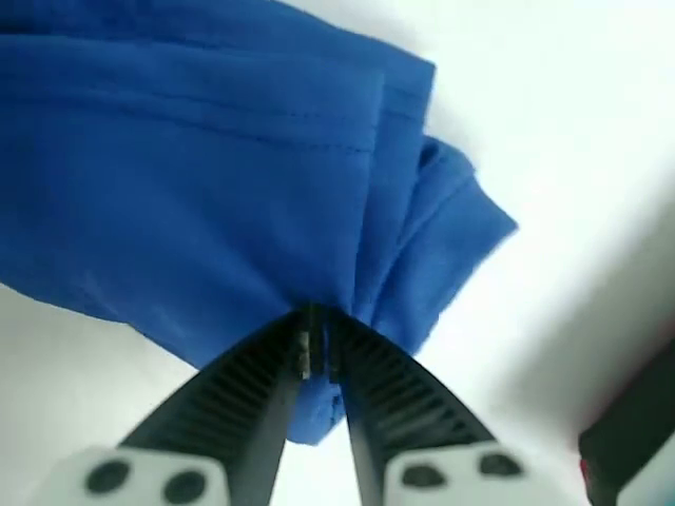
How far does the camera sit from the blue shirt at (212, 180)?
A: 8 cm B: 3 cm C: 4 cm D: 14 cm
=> D
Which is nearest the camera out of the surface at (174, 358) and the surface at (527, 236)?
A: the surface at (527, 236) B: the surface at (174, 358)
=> A
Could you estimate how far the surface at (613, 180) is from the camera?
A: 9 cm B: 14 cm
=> B
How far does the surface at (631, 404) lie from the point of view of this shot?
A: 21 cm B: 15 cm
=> B
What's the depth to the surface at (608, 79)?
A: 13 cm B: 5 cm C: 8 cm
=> A
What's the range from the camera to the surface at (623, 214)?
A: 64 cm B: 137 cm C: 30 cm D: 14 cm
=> D
